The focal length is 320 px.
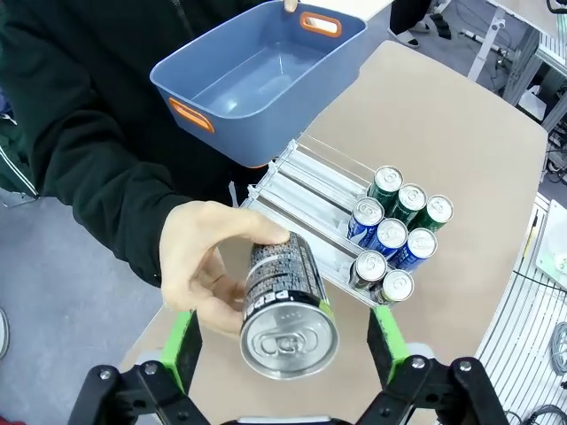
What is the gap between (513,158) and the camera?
68.8 cm

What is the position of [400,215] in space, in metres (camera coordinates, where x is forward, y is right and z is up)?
(0.546, 0.208, -0.003)

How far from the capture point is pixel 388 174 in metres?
0.54

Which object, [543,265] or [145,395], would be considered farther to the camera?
[543,265]

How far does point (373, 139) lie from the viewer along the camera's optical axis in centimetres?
73.2

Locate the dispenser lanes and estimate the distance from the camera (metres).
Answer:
(311, 176), 0.701 metres

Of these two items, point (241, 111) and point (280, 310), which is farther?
point (241, 111)

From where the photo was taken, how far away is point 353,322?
585mm

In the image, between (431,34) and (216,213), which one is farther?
(431,34)

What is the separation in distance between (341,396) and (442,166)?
555 mm

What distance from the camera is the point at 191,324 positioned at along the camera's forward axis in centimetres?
14.4

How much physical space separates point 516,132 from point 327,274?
68.1 centimetres

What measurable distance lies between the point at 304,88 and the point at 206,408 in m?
0.59

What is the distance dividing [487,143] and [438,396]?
32.14 inches

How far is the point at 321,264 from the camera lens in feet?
2.06

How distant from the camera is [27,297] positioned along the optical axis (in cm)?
154.4

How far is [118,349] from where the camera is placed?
4.653 feet

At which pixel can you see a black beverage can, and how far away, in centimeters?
(286, 305), 14.8 centimeters

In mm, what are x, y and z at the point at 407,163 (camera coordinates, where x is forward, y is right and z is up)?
(701, 285, 118)
